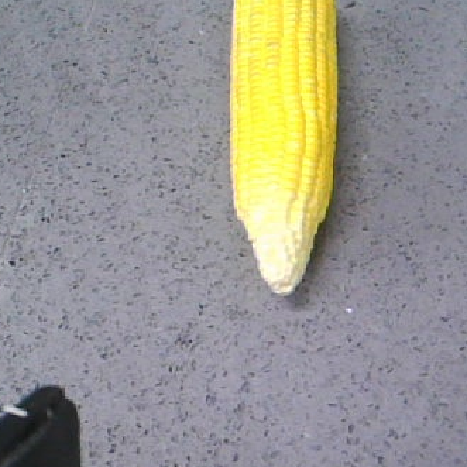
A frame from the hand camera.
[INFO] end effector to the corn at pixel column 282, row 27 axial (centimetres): 22.7
